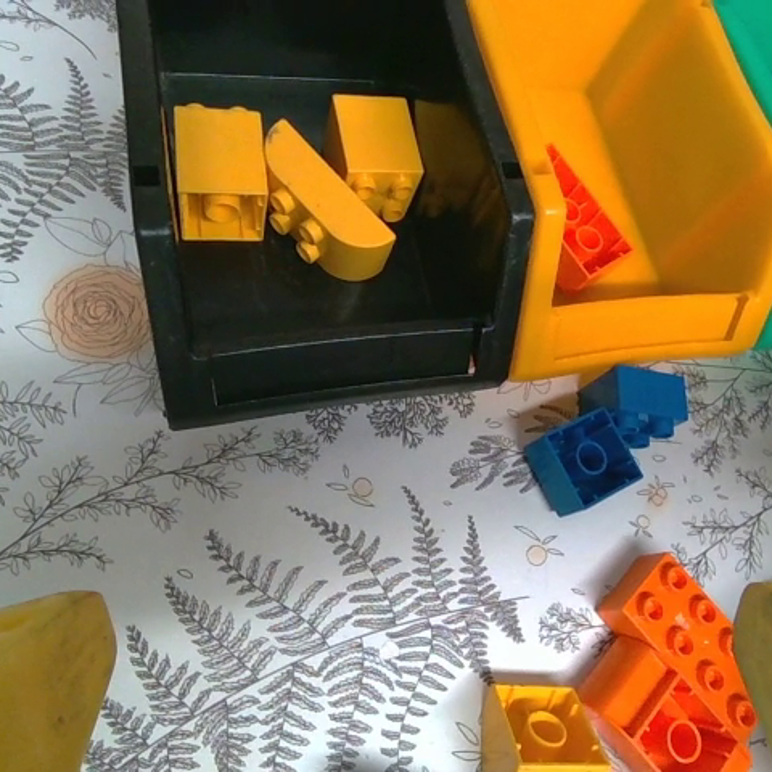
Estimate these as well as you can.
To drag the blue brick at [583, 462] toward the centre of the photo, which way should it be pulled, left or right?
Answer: Left
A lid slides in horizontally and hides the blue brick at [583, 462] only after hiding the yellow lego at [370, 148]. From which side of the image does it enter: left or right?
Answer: Left
